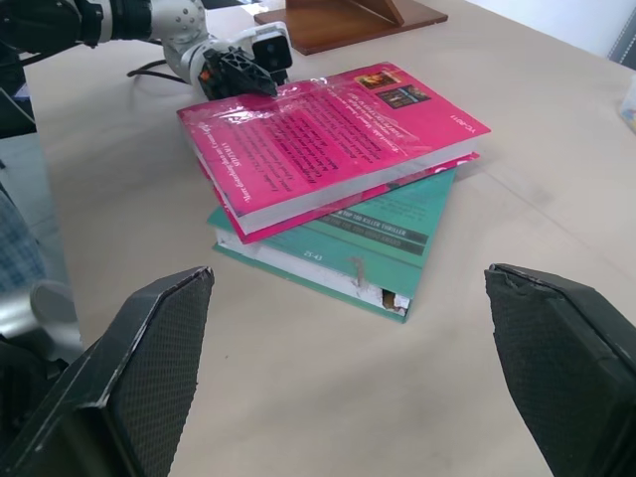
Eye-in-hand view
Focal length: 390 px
- what depth is the spot at (377,319) at
A) 7.1 inches B) 10.9 inches
- B
- For this image, is the spot at (220,171) less than 6.9 inches away from the camera?
A) No B) Yes
- A
- Quick one: the spot at (620,447) or the spot at (497,190), which is farther out from the camera?
A) the spot at (497,190) B) the spot at (620,447)
- A
- Measured from the camera, is the spot at (335,170) farther than the spot at (153,95)?
A) Yes B) No
- B
- how far is the spot at (377,319) from the spot at (620,447) in real life
A) 5.6 inches B) 8.7 inches
- B
